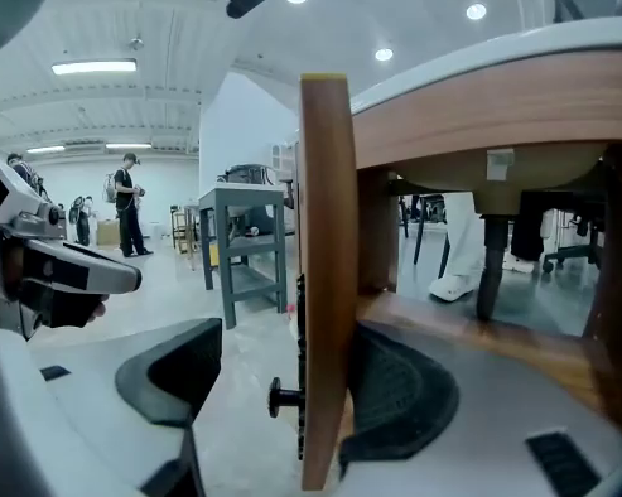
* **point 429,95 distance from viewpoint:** 13.3 cm.
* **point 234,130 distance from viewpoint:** 281.1 cm.
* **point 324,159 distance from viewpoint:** 6.3 cm.
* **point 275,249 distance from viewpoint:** 105.8 cm.
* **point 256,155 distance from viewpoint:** 325.1 cm.
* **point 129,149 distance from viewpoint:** 306.7 cm.
